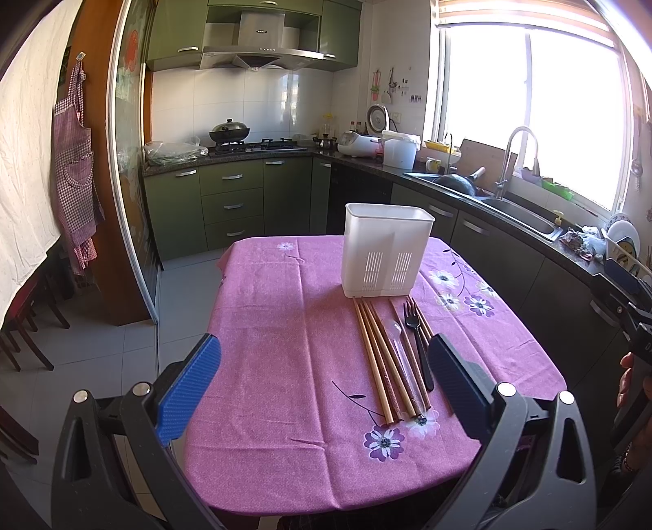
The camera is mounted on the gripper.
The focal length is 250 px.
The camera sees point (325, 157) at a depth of 168.6 centimeters.
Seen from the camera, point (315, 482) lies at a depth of 18.7 centimeters.
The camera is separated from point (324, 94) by 212.0 centimeters.
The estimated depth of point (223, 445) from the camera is 21.0 centimeters.
